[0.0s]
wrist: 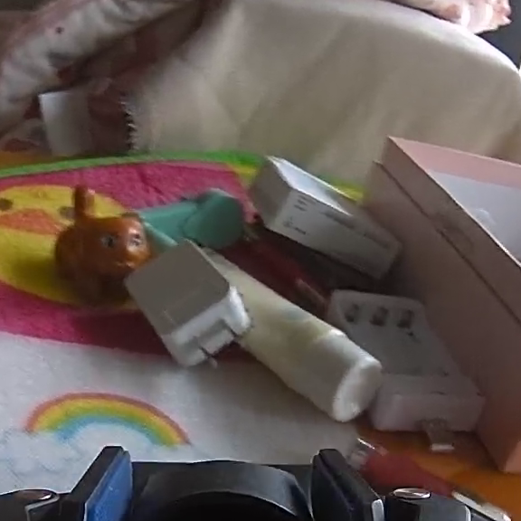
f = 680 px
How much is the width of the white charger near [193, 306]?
34 mm

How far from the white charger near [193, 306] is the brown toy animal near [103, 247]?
48 mm

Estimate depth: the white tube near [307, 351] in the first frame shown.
253 mm

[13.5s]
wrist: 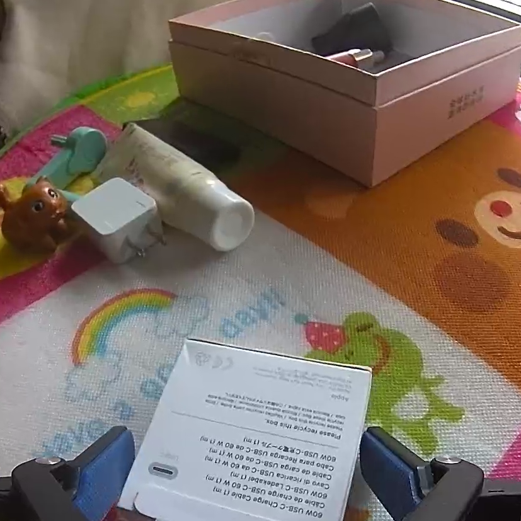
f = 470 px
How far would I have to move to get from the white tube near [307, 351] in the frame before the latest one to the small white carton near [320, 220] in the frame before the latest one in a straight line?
94 mm

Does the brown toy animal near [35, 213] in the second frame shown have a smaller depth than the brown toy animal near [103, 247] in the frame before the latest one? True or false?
True

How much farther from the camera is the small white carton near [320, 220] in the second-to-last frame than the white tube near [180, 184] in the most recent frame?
95 mm

